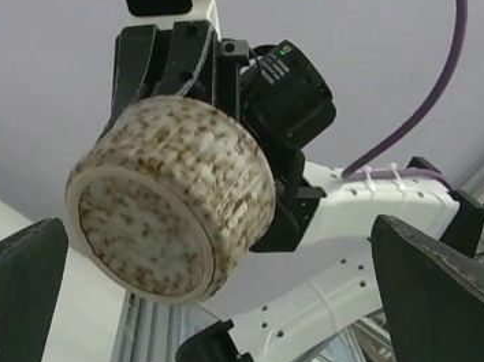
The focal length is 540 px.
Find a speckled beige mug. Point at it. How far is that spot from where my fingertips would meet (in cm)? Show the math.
Where the fingertips would meet: pixel (215, 229), depth ≈ 14.9 cm
Speckled beige mug: pixel (170, 200), depth ≈ 17.0 cm
Forward = object depth − fingertip depth = 17.0 − 14.9 = 2.1 cm
Right of the fingertips ≈ -1.4 cm
Down from the fingertips ≈ -0.7 cm
Straight-line distance = √(forward² + right² + down²) = √(2.1² + (-1.4)² + (-0.7)²) = 2.6 cm
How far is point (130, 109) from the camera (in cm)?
19.9
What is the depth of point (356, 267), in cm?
57.5
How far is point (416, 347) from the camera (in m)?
0.115
